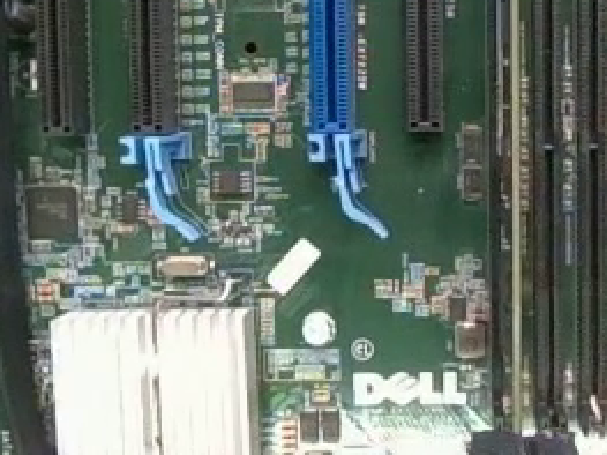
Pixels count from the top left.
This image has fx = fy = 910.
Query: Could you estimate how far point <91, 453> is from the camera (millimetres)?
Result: 219 millimetres.
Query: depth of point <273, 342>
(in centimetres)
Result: 22 centimetres.
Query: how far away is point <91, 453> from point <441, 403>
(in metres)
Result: 0.08 metres.
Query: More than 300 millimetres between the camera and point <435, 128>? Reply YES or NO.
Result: NO.
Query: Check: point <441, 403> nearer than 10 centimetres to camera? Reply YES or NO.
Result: NO.
